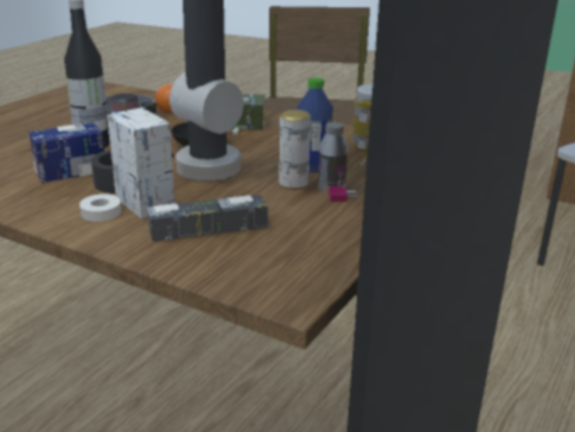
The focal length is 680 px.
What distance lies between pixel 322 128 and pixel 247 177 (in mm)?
166

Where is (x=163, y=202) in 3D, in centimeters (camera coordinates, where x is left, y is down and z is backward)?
(20.9, -2.2, -114.1)

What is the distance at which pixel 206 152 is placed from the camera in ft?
4.161

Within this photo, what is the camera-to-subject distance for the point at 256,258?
101.4cm

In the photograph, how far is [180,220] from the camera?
1054 millimetres

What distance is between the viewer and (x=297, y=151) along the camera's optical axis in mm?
1208

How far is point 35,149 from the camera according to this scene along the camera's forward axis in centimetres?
123.4

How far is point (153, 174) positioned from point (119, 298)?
4.607 feet

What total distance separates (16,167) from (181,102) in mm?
373

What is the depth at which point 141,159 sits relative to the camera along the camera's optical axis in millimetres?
1085

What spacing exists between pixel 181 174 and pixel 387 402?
58.8 cm

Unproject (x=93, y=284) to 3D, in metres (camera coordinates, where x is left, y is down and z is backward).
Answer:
(0.719, 0.256, -2.491)

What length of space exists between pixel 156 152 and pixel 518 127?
63.7 cm

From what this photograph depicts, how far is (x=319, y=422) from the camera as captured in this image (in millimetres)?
1881

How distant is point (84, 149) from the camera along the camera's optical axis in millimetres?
1270

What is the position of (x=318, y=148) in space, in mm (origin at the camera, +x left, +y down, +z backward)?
(-56, -126, -1294)

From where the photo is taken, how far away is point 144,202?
111.8 cm
